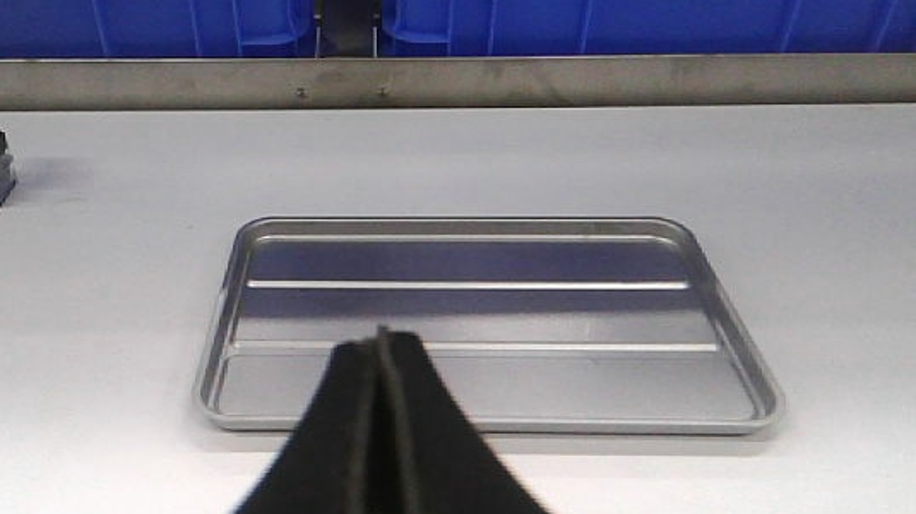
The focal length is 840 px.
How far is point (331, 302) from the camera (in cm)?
40.7
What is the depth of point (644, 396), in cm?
35.3
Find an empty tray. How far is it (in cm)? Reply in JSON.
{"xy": [488, 322], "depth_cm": 39.3}
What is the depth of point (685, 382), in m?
0.359
